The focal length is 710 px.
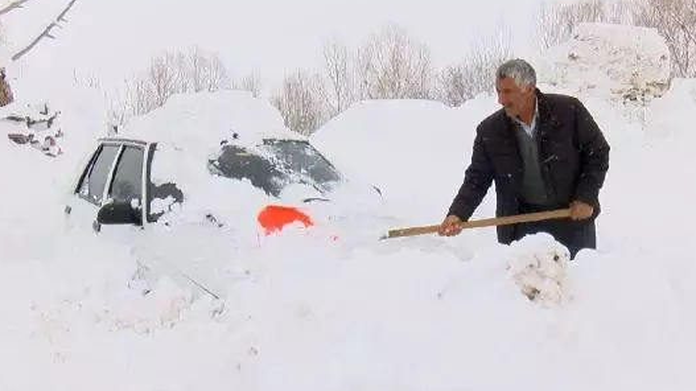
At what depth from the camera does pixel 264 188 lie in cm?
481

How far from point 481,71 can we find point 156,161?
31916 millimetres

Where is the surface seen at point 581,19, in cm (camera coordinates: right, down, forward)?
(1118, -843, 3427)

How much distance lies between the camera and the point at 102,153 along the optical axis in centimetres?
587

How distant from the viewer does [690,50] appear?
100.0 feet

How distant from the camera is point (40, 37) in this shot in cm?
1598

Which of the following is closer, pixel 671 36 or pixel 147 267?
pixel 147 267

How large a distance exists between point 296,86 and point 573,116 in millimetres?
33692

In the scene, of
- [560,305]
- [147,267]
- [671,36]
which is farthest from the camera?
[671,36]

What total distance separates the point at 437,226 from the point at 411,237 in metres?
0.34

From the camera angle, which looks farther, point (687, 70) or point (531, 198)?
point (687, 70)

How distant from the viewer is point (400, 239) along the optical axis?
4.24 m

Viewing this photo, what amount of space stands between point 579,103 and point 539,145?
338 millimetres

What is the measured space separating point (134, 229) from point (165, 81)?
1240 inches

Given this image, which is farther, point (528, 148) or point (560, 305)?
point (528, 148)

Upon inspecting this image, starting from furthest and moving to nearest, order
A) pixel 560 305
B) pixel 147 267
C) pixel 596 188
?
1. pixel 147 267
2. pixel 596 188
3. pixel 560 305

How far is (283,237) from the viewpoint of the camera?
4134mm

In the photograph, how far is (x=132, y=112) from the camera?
33.0 meters

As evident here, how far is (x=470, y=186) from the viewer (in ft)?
14.1

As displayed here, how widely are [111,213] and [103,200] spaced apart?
0.90 meters

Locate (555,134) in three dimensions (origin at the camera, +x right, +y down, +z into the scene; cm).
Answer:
(113, -34, 391)

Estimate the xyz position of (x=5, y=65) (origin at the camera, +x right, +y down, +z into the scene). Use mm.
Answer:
(-7317, -2782, 15185)

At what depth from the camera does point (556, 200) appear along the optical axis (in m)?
4.04
